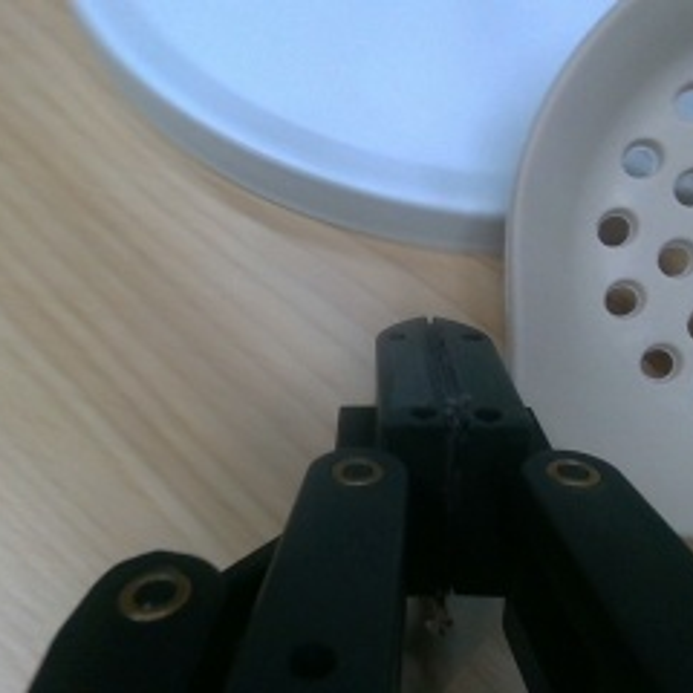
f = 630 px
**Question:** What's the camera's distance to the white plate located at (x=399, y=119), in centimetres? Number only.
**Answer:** 13.1

